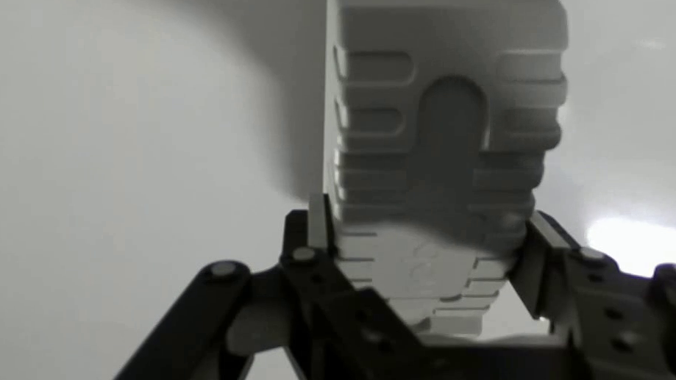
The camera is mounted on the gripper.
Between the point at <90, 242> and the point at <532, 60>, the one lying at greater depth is the point at <90, 242>.
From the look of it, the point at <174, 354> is 9.4 cm from the camera.
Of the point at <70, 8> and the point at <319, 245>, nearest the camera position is the point at <319, 245>.
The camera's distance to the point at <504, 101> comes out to 13.0 cm.
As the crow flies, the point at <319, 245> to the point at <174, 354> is 5.2 cm.
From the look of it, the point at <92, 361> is 34.8 cm from the camera.
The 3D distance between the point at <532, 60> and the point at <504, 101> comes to 1.1 cm.
